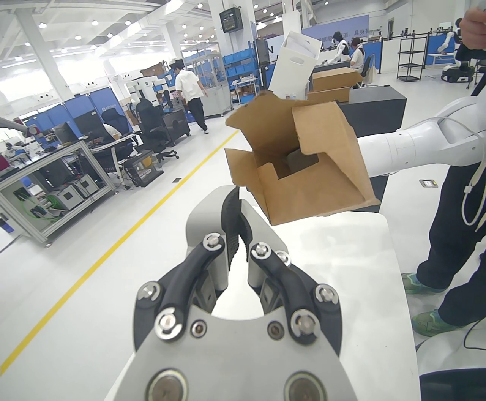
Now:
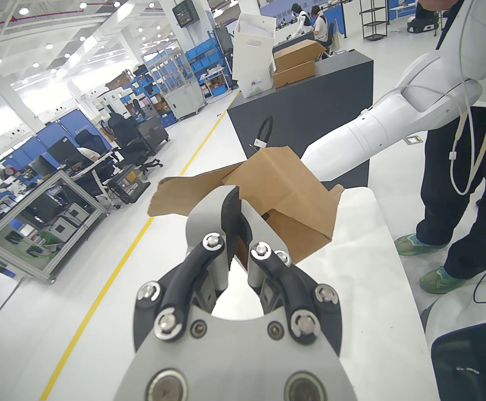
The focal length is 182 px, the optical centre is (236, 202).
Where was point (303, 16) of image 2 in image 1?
[343, 45]
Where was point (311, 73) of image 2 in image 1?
[345, 99]
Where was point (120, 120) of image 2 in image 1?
[148, 106]
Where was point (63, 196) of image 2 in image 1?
[77, 166]
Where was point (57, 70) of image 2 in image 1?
[97, 47]
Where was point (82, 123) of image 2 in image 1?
[110, 102]
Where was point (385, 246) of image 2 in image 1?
[390, 271]
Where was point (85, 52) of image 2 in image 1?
[127, 36]
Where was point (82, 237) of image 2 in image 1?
[87, 208]
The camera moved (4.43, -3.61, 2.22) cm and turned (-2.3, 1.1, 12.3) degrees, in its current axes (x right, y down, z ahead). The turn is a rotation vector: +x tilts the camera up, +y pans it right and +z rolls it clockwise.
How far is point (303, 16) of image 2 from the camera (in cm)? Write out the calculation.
Match in image 1: (343, 45)
Lens distortion: too large to triangulate
Depth by eye ≈ 373.4 cm
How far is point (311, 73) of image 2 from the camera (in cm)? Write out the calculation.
Match in image 1: (345, 99)
Lens distortion: too large to triangulate
Depth by eye ≈ 87.2 cm
